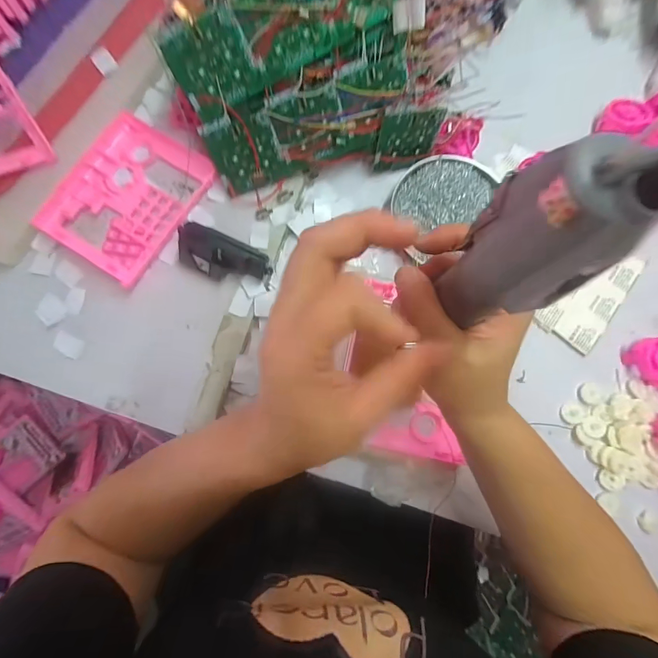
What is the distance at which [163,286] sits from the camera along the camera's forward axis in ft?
1.284

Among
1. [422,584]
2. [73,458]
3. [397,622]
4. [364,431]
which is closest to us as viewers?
[364,431]

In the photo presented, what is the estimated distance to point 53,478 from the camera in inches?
30.63

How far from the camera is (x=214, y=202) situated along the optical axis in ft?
1.354

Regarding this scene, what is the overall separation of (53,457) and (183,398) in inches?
23.98

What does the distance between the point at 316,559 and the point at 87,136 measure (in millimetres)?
516

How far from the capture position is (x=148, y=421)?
0.377 metres

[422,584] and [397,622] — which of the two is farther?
[422,584]

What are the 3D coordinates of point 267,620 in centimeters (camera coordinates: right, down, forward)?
(-3.7, 17.3, 21.8)

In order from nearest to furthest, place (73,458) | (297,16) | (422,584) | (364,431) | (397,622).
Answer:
(364,431)
(397,622)
(297,16)
(422,584)
(73,458)

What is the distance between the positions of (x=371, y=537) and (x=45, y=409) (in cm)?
78.5

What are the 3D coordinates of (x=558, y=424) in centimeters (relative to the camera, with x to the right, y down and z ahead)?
(25.3, 10.5, 40.9)

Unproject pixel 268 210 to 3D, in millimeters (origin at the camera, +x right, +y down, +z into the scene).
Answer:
(-68, -132, 407)

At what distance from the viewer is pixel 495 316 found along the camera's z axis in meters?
0.208

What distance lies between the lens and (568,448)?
0.407 m

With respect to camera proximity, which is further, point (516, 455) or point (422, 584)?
point (422, 584)

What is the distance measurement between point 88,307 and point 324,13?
0.369 metres

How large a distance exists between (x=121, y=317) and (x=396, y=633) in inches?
14.50

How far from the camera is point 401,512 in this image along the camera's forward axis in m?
0.413

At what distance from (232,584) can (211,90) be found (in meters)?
0.459

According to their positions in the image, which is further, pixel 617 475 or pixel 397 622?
pixel 617 475

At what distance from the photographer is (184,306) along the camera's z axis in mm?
393

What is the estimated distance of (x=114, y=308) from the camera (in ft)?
1.275
